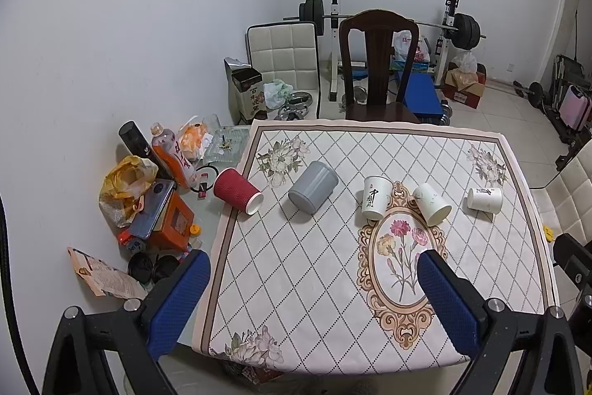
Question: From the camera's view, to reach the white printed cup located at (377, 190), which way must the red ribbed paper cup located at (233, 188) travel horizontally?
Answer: Right

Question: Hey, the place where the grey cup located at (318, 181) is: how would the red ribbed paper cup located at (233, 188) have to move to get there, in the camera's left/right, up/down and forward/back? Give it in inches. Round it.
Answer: 8 in right, 1 in up, 0 in back

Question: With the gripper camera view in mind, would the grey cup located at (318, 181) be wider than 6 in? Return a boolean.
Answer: False

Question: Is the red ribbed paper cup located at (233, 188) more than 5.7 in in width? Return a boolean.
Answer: False

